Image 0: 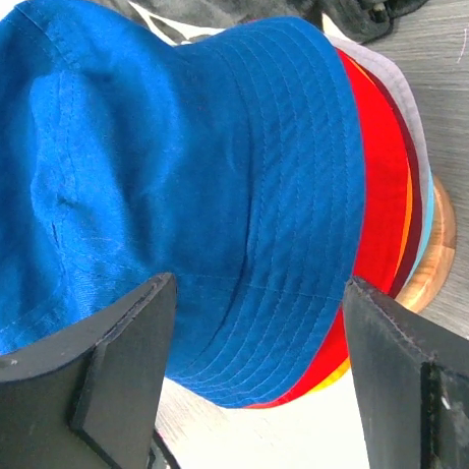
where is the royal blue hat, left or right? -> left
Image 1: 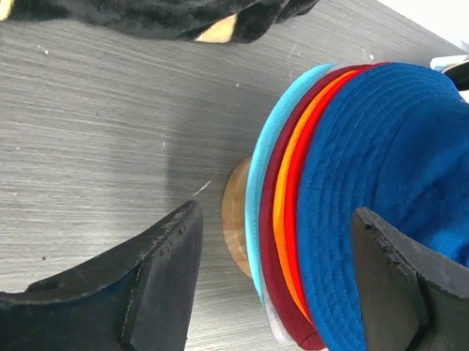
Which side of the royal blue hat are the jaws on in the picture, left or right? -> left
